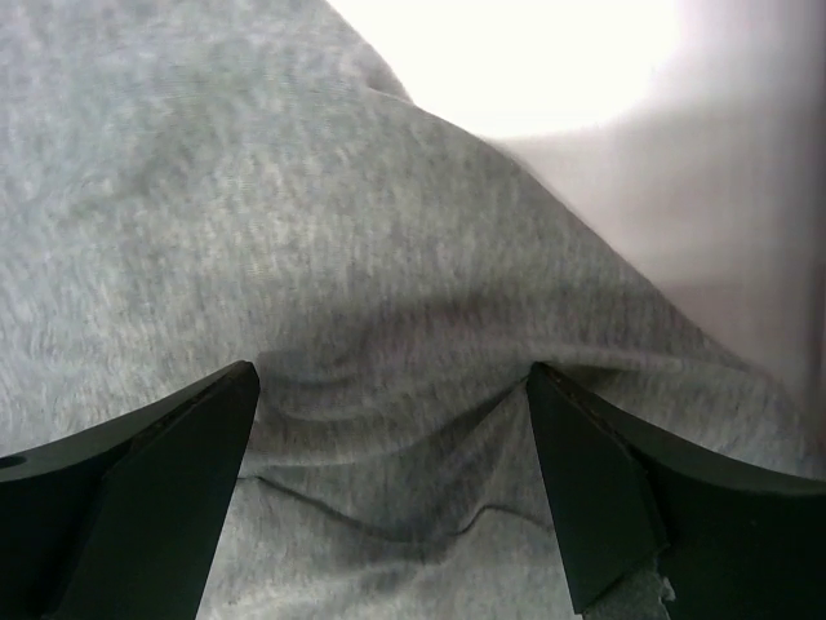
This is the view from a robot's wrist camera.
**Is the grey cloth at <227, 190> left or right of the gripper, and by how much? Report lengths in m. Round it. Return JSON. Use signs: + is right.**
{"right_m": -0.05}

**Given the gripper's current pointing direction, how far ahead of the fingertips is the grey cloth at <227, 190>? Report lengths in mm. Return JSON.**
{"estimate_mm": 36}

